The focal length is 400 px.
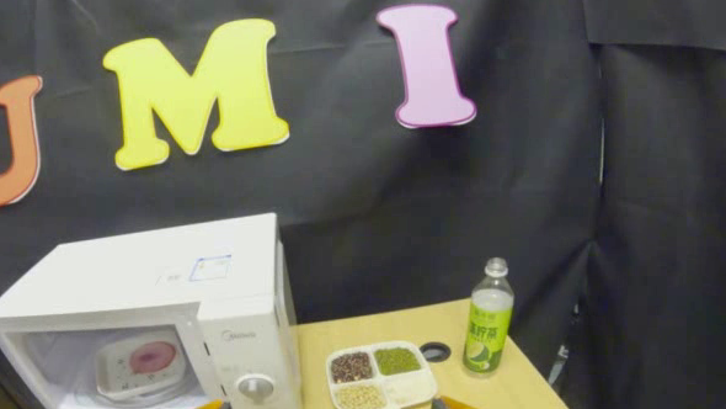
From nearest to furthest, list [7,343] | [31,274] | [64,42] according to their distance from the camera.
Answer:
[7,343] → [31,274] → [64,42]

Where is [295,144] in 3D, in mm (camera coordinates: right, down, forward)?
(-130, -137, 765)

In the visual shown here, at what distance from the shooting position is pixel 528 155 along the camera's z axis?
0.85 meters

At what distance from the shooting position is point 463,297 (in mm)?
920

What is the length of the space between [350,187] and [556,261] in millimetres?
595

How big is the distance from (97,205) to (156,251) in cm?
30.4

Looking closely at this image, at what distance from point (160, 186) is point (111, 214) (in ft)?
0.42

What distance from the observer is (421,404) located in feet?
1.60

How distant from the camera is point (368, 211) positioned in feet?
2.70

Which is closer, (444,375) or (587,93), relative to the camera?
(444,375)

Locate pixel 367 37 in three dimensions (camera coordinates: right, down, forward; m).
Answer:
(0.018, -0.389, 0.739)

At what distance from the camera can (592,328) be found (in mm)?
953

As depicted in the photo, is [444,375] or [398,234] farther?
[398,234]

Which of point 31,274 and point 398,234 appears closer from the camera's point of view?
point 31,274

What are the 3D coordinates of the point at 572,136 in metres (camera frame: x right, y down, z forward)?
(0.515, -0.204, 0.855)

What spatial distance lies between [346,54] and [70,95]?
56.3 centimetres

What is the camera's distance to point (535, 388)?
49.3cm

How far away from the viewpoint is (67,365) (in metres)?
0.46

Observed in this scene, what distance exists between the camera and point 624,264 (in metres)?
0.83

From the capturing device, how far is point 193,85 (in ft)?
2.29

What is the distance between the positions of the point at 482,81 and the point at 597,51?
1.198 ft

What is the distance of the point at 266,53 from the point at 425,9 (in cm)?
34.7

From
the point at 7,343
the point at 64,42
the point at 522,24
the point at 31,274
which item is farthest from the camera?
the point at 522,24
